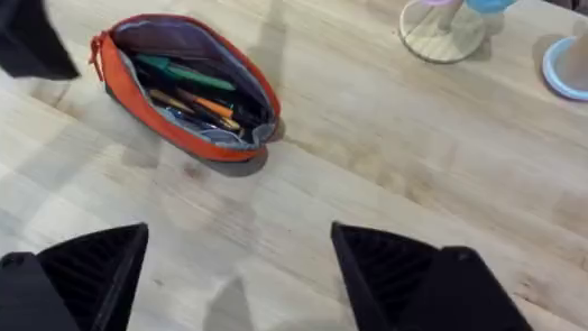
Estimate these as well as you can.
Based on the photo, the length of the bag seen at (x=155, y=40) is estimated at 8.1 inches.
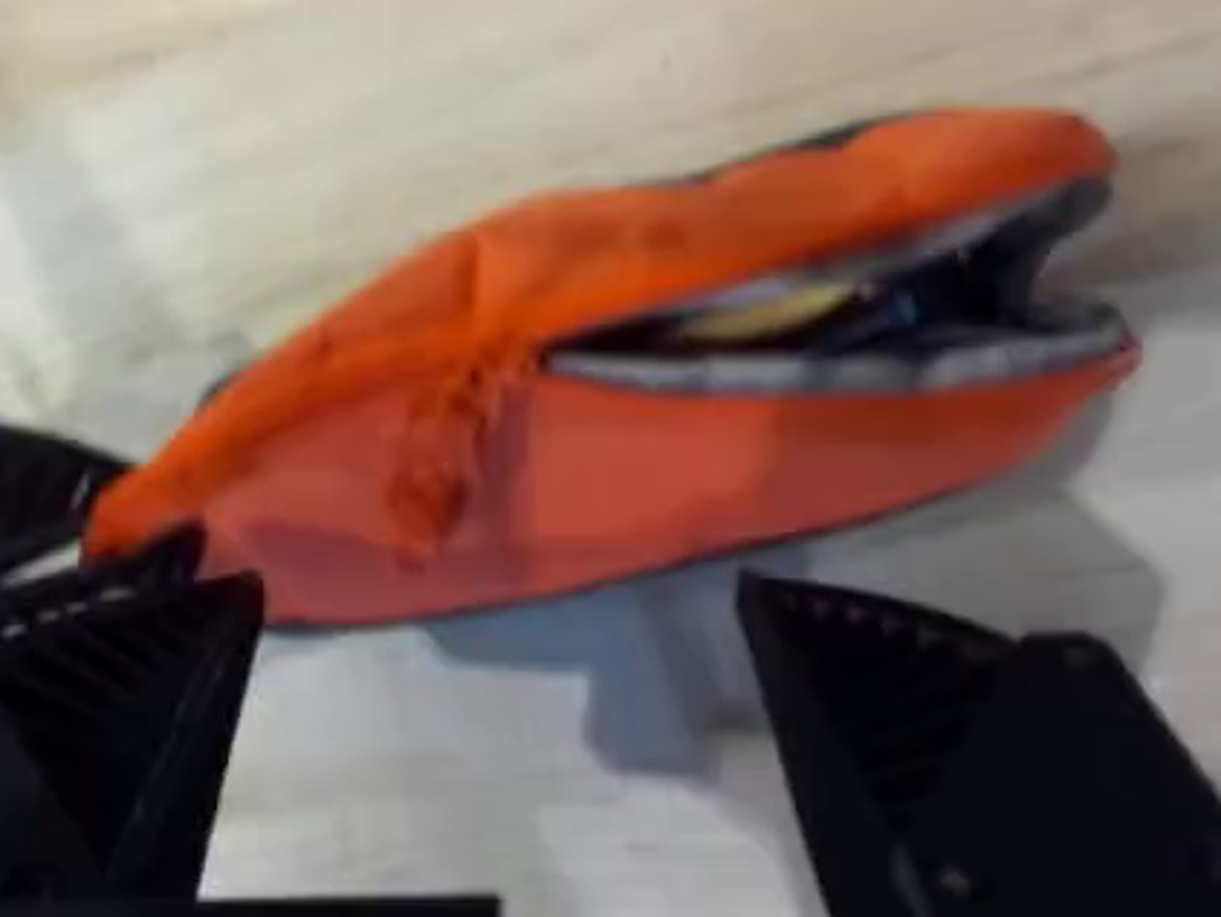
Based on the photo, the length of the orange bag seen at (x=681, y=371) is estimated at 7.4 inches.
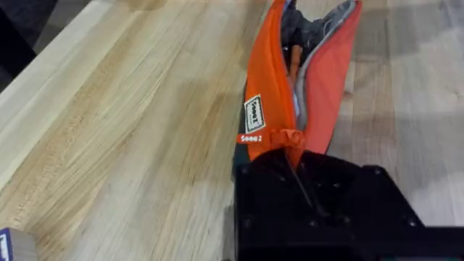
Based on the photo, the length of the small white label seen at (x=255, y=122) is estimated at 1.1 inches.
